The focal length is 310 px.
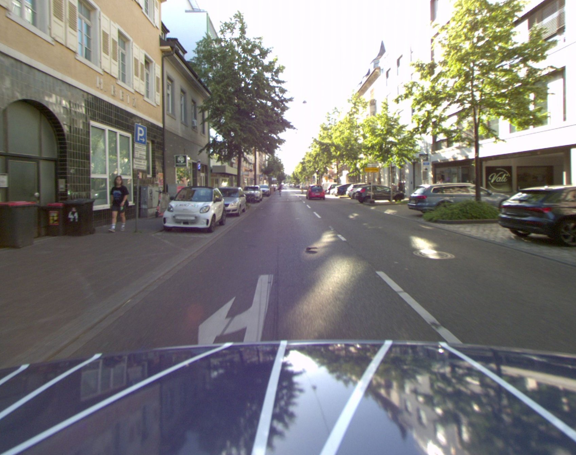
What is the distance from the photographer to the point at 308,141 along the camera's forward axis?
189 ft

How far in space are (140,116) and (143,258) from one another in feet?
28.9

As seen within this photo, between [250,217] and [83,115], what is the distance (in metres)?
8.97

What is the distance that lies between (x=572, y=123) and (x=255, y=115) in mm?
15300

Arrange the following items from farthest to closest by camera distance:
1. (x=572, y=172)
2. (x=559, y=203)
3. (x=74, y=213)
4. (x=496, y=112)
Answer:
(x=572, y=172) → (x=496, y=112) → (x=74, y=213) → (x=559, y=203)

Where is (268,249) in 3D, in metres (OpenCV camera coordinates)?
(-0.52, 0.53, 8.30)

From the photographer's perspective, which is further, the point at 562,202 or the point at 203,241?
the point at 203,241

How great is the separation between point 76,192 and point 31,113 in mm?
2521

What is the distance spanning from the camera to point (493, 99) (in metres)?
11.3

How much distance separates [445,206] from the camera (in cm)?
1293

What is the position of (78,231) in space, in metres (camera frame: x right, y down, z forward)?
(-5.92, 0.10, 8.72)

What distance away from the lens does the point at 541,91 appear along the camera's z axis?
10.4 metres

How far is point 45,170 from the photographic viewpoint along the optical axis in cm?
856

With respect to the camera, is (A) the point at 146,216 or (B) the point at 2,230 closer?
(B) the point at 2,230

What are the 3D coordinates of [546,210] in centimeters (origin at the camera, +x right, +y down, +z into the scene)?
(610, -43, 742)

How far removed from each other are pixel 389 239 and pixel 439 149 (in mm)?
20228

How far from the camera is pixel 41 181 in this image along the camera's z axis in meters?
8.48

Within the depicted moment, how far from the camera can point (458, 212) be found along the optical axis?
12.2 m

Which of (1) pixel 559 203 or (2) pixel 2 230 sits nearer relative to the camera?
(2) pixel 2 230

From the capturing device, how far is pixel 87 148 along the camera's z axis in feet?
32.0

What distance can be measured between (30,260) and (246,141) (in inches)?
572

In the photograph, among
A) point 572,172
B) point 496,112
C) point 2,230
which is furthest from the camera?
point 572,172

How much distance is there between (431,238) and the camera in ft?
31.9
